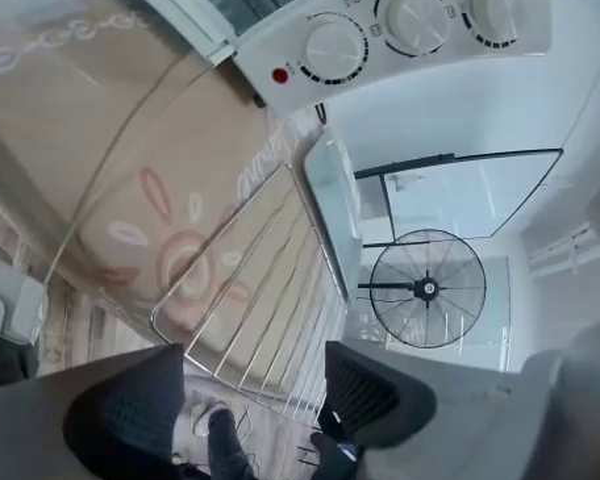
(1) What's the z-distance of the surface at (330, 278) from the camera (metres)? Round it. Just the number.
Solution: 0.32
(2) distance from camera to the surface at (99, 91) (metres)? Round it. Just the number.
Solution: 0.05
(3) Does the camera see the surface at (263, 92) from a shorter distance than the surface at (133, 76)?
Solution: no
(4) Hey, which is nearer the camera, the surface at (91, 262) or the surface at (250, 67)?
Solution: surface at (91, 262)
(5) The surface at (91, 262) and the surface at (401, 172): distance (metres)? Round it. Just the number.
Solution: 0.99
